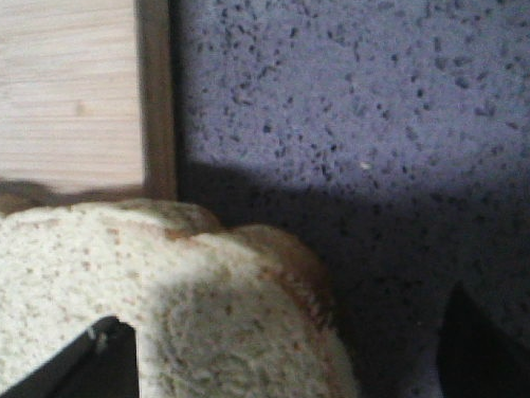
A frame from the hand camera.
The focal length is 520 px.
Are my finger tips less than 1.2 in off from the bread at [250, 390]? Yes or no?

Yes.

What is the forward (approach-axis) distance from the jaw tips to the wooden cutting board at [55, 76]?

6.6 cm.

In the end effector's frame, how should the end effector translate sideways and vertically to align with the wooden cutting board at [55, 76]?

Left: 7.0 cm, up: 5.2 cm.

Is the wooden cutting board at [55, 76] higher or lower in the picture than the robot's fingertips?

Higher.

